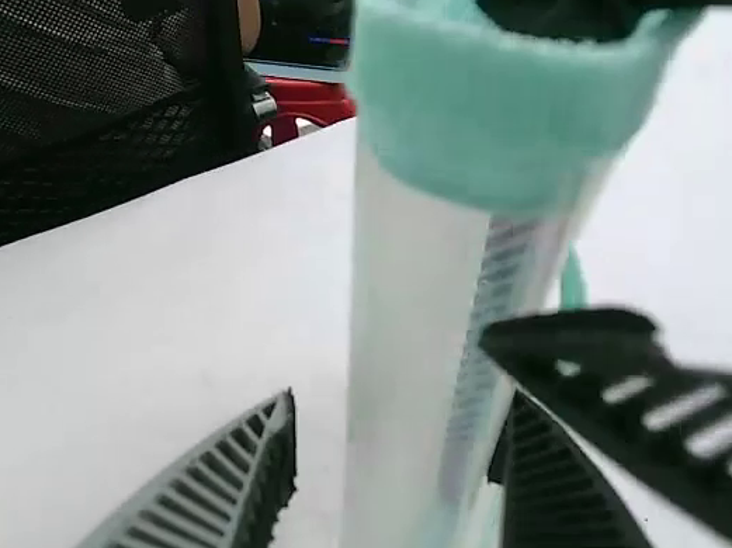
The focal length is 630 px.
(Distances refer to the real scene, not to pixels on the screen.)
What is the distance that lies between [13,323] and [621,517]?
1.197 feet

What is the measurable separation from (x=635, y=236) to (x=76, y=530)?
0.333 metres

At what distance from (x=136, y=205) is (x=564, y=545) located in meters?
0.418

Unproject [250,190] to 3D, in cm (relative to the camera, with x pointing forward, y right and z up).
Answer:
(45.0, -8.2, 6.0)

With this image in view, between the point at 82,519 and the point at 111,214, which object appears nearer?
the point at 82,519

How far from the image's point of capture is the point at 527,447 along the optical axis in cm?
10.2

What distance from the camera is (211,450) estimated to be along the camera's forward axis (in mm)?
108

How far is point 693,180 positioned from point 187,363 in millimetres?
336

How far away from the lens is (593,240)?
0.383 metres

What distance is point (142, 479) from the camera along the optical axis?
0.278 m

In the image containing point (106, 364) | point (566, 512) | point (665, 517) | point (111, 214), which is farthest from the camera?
point (111, 214)

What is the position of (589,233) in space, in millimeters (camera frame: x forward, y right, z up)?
(388, 133, 24)

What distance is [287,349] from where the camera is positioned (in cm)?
33.1

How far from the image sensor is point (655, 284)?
1.155 feet

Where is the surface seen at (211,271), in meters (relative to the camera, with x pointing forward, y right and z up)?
(0.385, -0.095, 0.001)

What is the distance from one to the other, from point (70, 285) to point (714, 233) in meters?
0.385

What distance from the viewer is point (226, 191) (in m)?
0.450

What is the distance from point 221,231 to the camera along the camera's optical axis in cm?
41.5

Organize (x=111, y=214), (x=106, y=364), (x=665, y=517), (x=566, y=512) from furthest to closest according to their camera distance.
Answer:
1. (x=111, y=214)
2. (x=106, y=364)
3. (x=665, y=517)
4. (x=566, y=512)

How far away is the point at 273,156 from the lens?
1.581 feet

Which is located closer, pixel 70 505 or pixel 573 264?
pixel 70 505

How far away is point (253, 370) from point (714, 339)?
0.750 ft

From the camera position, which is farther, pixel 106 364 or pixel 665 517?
pixel 106 364
